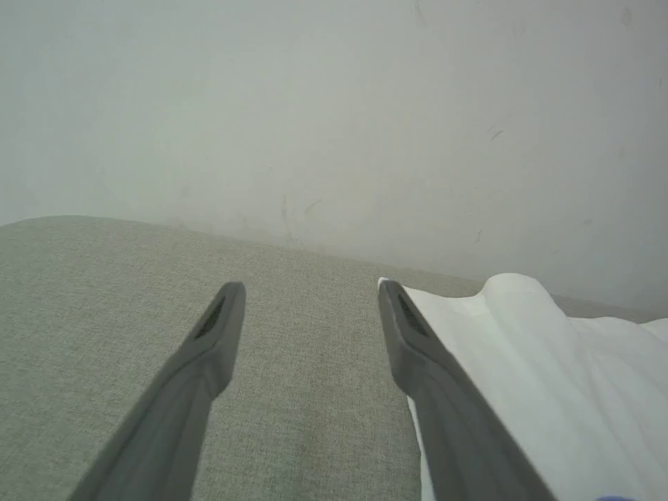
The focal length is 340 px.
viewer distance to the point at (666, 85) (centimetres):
35.3
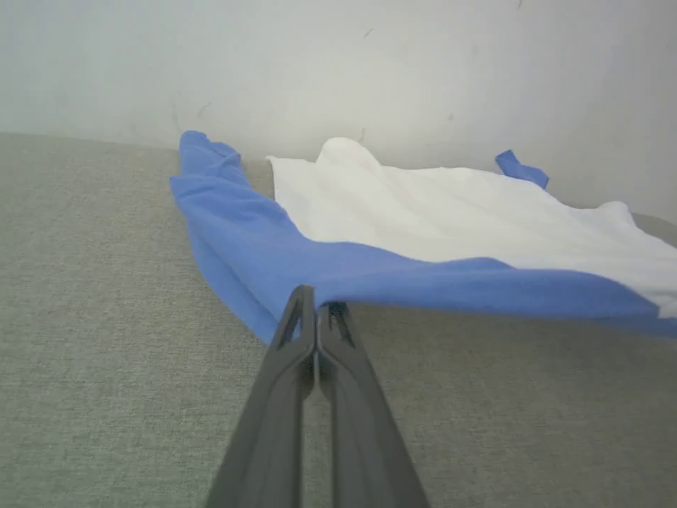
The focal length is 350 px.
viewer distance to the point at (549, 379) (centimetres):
21.3
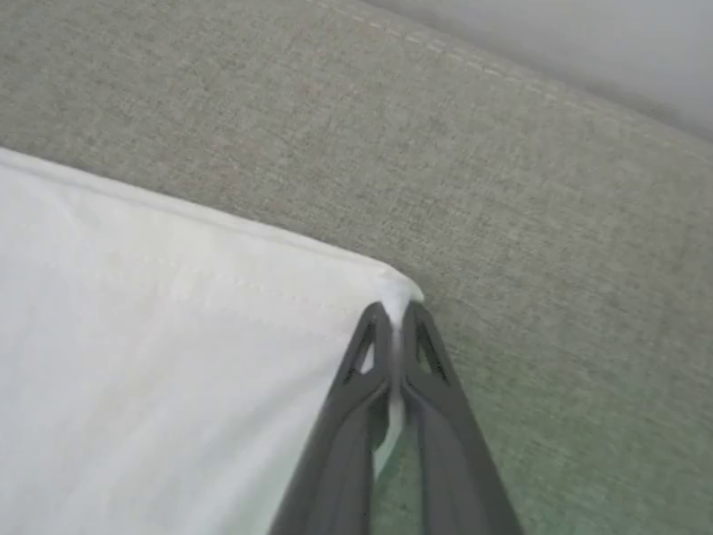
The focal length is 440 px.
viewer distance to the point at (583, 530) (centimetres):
10.0
